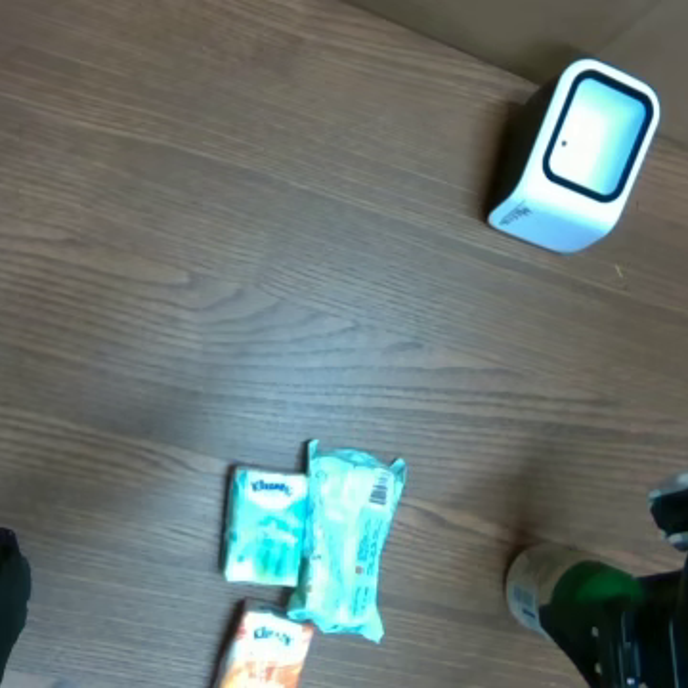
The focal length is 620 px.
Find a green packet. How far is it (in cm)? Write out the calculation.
Pixel: (356, 486)
Opposite edges: (332, 631), (358, 451)
Apparent size = sqrt((358 - 332)^2 + (631 - 451)^2) = 182 px
Actual size: about 12.4 cm
Distance from the camera = focal length * actual size / apparent size = 620 * 12.4 / 182 = 42.2 cm
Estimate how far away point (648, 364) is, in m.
0.545
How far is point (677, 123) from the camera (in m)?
0.550
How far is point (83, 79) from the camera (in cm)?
44.3
